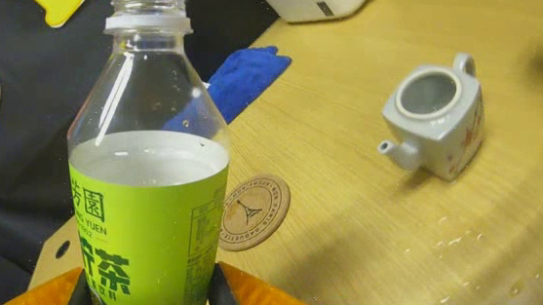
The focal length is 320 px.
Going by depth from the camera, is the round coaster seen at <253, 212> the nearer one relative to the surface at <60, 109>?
Yes.

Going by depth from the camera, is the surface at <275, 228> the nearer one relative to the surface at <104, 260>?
No.

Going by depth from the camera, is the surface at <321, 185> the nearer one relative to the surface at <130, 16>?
No.

